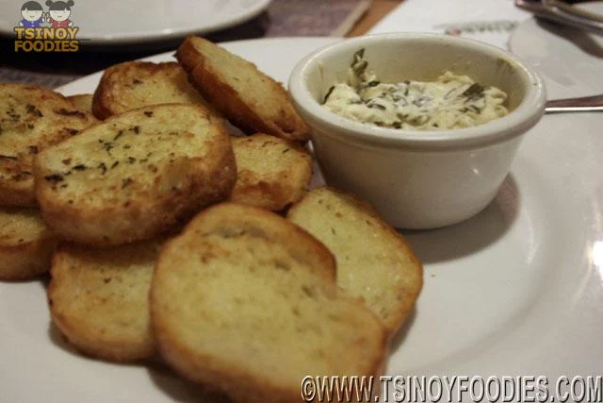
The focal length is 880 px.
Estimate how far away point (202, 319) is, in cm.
23.4
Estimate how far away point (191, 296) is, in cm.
24.0
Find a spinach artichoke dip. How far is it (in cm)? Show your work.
Location: (414, 100)
Endpoints: (327, 94), (508, 111)
Size in pixels = √((508 - 327)² + (111 - 94)²) = 182 px
Real size ≈ 6.2 cm
Distance from the camera = focal length · real size / size in pixels = 880 · 6.2 / 182 = 30.0 cm
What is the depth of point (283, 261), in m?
0.251
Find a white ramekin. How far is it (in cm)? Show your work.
Location: (418, 156)
Endpoints: (298, 110), (520, 139)
Size in pixels = √((520 - 298)² + (139 - 110)²) = 224 px
Real size ≈ 7.5 cm
Distance from the camera = focal length · real size / size in pixels = 880 · 7.5 / 224 = 29.5 cm
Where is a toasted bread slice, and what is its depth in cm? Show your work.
Location: (135, 174)
Endpoints: (40, 206), (229, 143)
Size in pixels = √((229 - 40)² + (206 - 143)²) = 199 px
Real size ≈ 6.0 cm
Distance from the camera = focal length · real size / size in pixels = 880 · 6.0 / 199 = 26.5 cm
